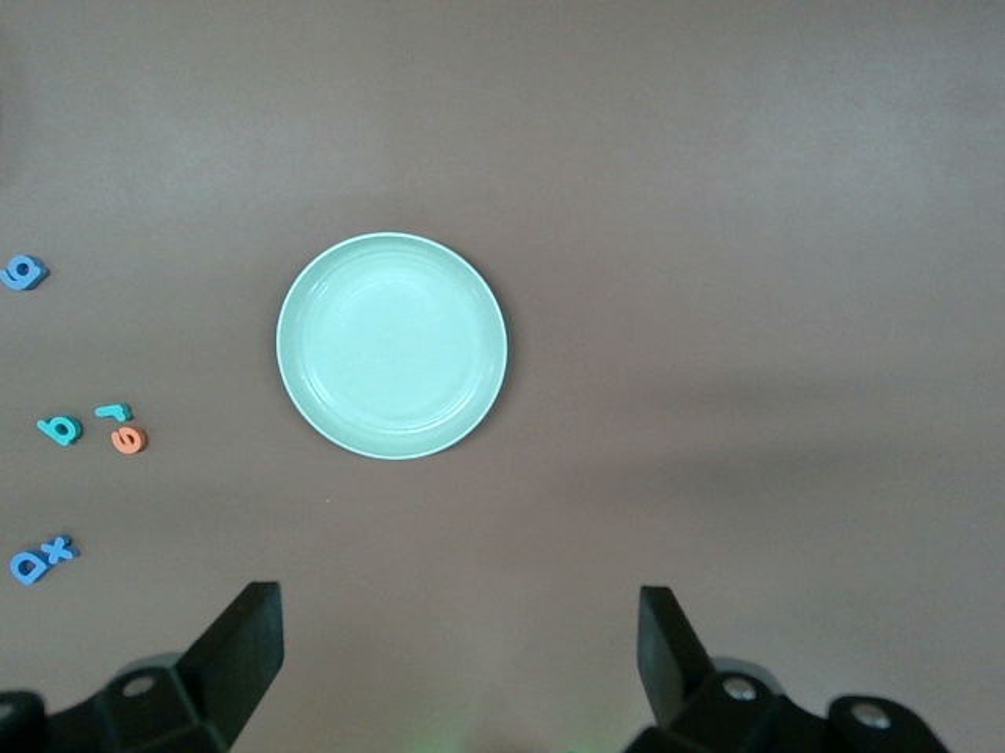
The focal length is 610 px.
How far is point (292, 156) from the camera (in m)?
0.515
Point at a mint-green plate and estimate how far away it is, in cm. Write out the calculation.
Pixel: (393, 345)
Edge pixels: (275, 346), (507, 346)
Apparent size = 507 − 275 = 232 px
Real size ≈ 20.1 cm
Depth = focal length × real size / apparent size = 610 × 20.1 / 232 = 52.8 cm
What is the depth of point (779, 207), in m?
0.530
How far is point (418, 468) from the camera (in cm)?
57.5
